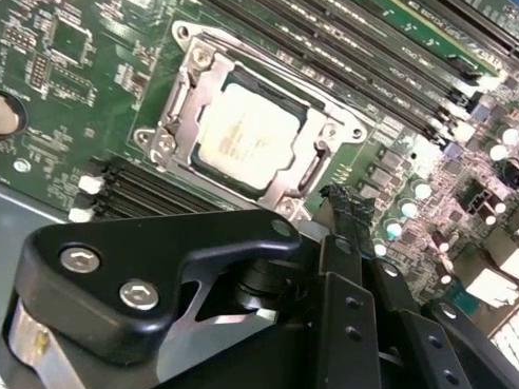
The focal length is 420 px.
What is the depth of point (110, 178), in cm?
21.2
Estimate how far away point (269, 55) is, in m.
0.192
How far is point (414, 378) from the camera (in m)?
0.084
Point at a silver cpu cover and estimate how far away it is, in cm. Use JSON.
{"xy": [270, 147], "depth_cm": 20.7}
